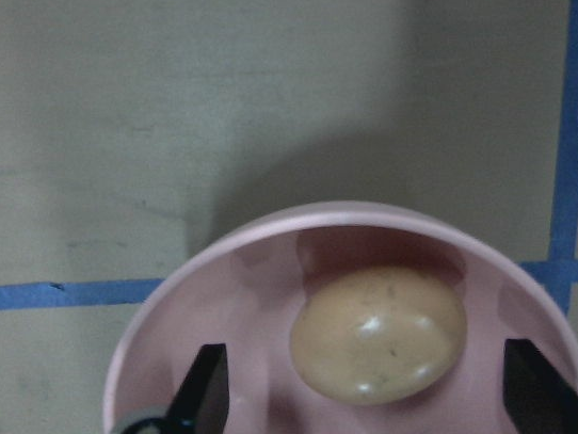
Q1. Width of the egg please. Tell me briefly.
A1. It measures about 2 inches.

